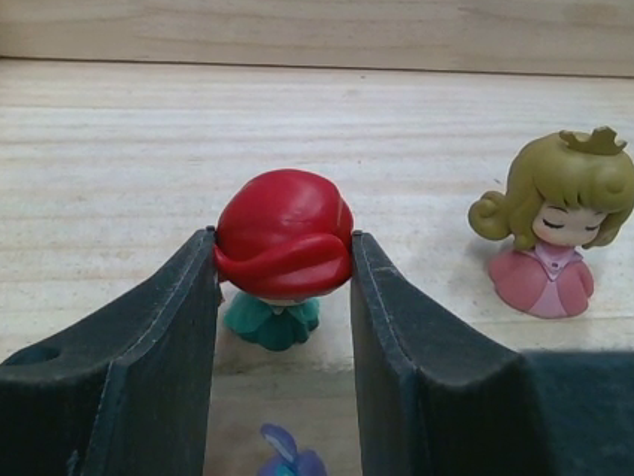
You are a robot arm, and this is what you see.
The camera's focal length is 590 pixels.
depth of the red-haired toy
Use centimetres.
approximately 13.1 cm

